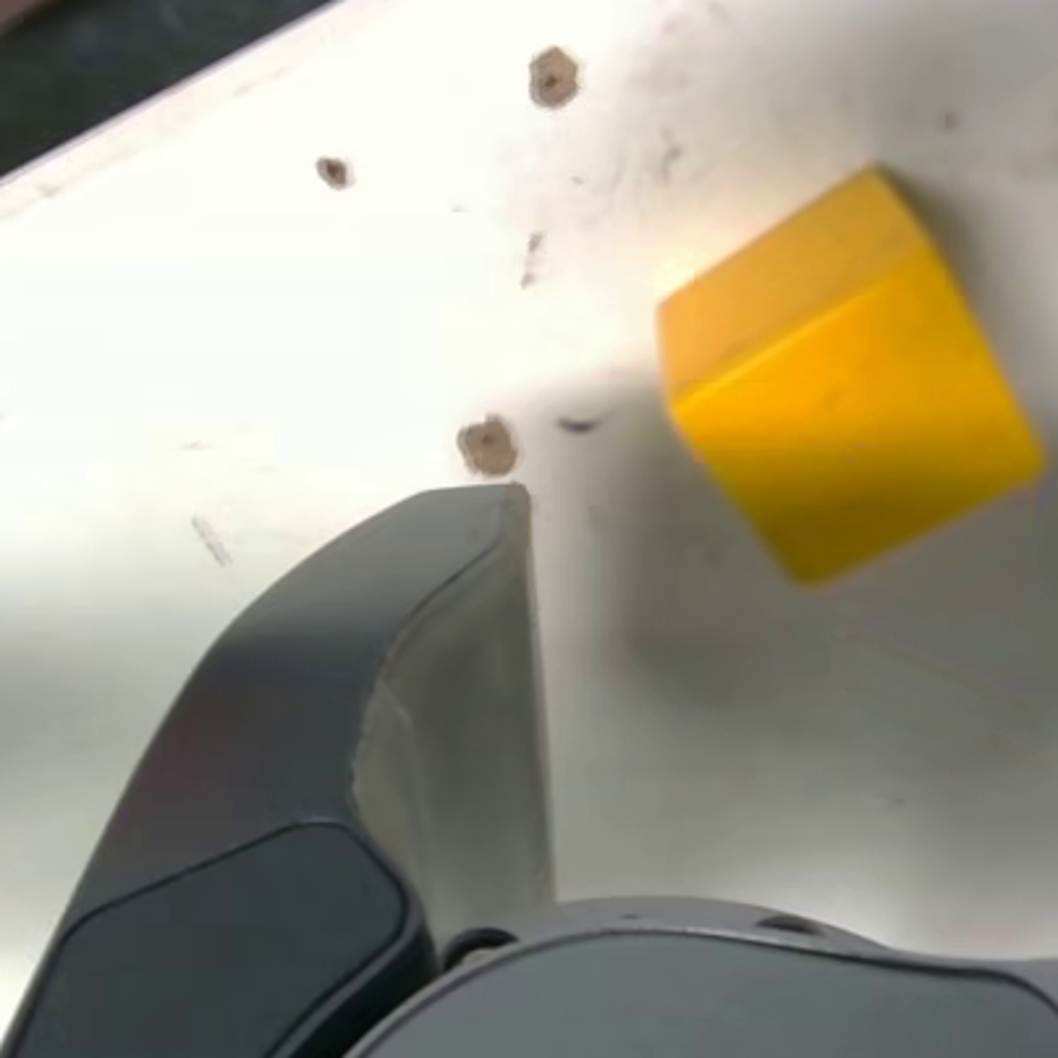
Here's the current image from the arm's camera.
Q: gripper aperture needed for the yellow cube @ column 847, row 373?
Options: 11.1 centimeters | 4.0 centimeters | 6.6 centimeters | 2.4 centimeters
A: 4.0 centimeters
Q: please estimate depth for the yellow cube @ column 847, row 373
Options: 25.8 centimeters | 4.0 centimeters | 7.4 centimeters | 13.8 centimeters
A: 13.8 centimeters
